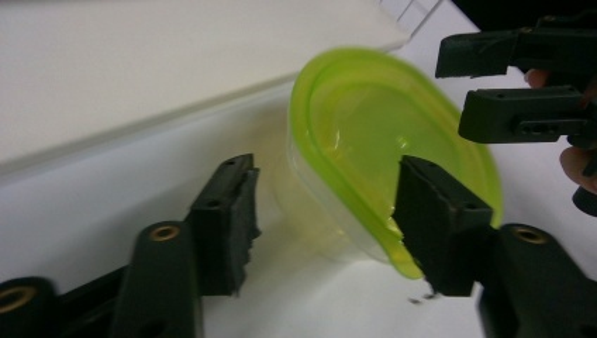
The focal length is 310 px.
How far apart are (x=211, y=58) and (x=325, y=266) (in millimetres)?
132

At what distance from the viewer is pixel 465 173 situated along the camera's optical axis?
14.0 cm

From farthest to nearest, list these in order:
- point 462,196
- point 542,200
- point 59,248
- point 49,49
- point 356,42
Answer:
1. point 542,200
2. point 356,42
3. point 49,49
4. point 59,248
5. point 462,196

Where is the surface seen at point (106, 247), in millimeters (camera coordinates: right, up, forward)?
(-77, -31, 121)

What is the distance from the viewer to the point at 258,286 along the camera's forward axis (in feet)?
0.452

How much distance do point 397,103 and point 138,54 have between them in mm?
133

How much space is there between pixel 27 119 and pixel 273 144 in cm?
11.1

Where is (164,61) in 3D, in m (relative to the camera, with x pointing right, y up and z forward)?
(-0.071, 0.057, 0.161)

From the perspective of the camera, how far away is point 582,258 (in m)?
0.251

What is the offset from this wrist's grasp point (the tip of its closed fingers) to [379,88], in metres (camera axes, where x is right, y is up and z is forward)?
(0.028, 0.045, 0.028)

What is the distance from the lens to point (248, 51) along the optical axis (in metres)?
0.192

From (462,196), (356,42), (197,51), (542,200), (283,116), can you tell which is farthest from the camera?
(542,200)

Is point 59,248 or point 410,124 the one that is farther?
point 410,124

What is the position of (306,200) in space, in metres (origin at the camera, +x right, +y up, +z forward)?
(0.004, -0.017, 0.170)

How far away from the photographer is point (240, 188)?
8.3 centimetres

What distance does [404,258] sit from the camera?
9.5 cm

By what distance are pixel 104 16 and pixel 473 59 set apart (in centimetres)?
20.4

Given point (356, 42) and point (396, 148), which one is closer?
point (396, 148)

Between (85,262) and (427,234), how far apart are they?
4.82 inches

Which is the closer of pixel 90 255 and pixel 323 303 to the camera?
pixel 90 255

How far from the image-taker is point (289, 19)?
226 millimetres

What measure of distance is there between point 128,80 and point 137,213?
6.5 cm

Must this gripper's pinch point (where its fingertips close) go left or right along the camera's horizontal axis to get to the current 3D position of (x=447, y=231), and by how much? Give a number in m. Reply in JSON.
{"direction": "right", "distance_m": 0.025}

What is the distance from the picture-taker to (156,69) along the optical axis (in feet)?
0.514

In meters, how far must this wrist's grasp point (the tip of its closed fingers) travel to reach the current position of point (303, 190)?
0.060

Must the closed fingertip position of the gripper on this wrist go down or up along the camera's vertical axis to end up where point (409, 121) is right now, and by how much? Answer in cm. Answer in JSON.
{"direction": "up", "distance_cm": 3.0}

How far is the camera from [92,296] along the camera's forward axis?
5.8cm
